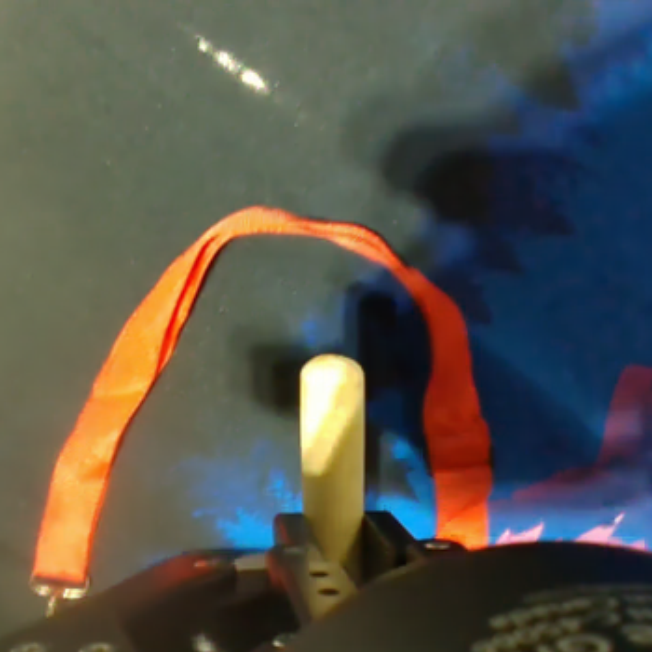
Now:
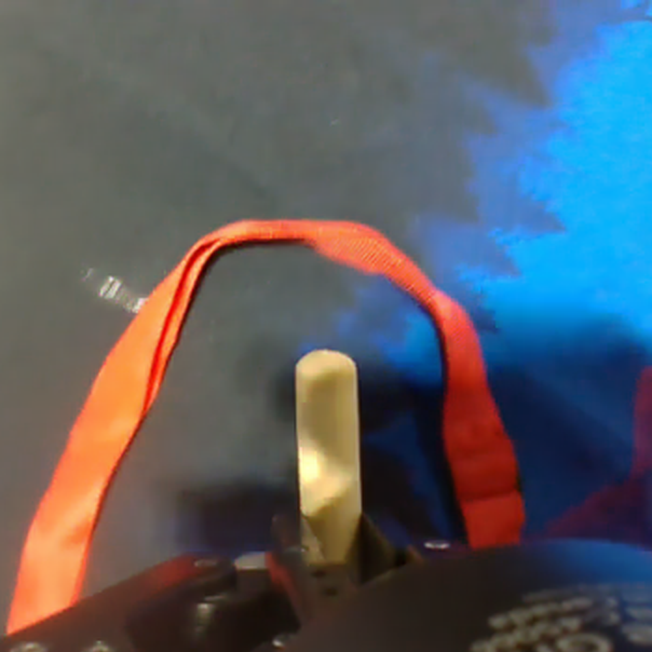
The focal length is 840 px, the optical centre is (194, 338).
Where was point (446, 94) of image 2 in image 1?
[468, 91]
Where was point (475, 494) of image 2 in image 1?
[449, 466]
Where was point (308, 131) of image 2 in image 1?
[326, 122]
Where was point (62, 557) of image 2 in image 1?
[84, 487]
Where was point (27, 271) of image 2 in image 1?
[56, 242]
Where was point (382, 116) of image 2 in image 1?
[401, 111]
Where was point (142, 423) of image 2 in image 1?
[156, 383]
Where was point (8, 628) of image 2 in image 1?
[40, 535]
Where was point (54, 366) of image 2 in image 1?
[80, 328]
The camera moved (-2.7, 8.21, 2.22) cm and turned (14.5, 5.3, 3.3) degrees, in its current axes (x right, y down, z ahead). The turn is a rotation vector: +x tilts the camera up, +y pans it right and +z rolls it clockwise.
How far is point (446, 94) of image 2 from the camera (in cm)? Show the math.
In image 1: (468, 91)
Lens distortion: small
Without the rotation = (468, 91) rotated by (-14.5, -5.3, -3.3) degrees = (367, 302)
Shift in y = 302 - 94 = 208 px
Pixels from centre = 302 - 338 = -36 px
Depth = (focal length * move down - pixels from centre * move ahead) / shift = (840 * 8.21 - (-36) * 2.22) / 208 = (6896.4 - (-79.92)) / 208 = 6976.32 / 208 = 33.5 cm
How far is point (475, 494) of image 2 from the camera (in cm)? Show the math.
In image 1: (449, 466)
Lens distortion: small
Without the rotation = (449, 466) rotated by (-14.5, -5.3, -3.3) degrees = (394, 677)
Shift in y = 677 - 494 = 183 px
Pixels from centre = 677 - 338 = 339 px
Depth = (focal length * move down - pixels from centre * move ahead) / shift = (840 * 8.21 - 339 * 2.22) / 183 = (6896.4 - 752.58) / 183 = 6143.82 / 183 = 33.6 cm
